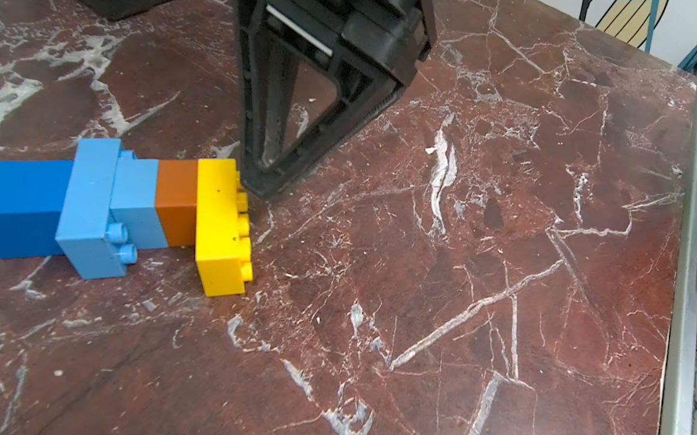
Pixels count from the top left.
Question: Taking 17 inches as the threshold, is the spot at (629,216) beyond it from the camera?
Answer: No

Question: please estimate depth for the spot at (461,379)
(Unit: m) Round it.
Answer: 0.20 metres

